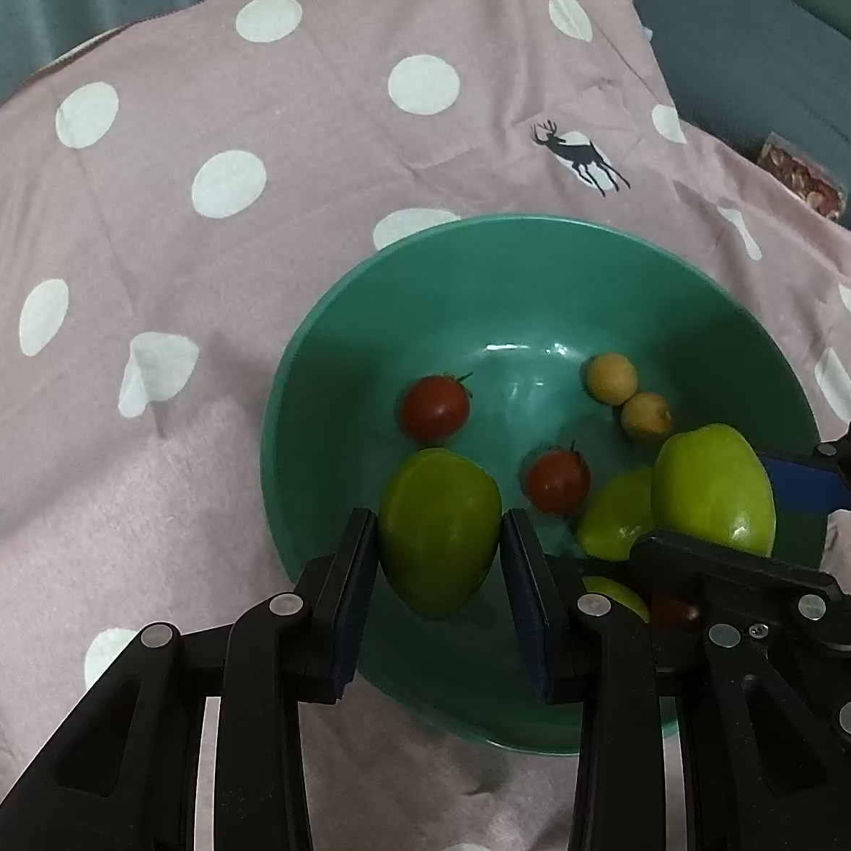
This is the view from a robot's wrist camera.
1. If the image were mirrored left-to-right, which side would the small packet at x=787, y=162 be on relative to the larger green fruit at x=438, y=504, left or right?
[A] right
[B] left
[B] left
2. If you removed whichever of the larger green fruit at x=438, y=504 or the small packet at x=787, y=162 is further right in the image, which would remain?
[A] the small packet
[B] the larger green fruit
[B] the larger green fruit
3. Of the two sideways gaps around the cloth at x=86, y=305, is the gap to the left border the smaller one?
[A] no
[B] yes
[B] yes
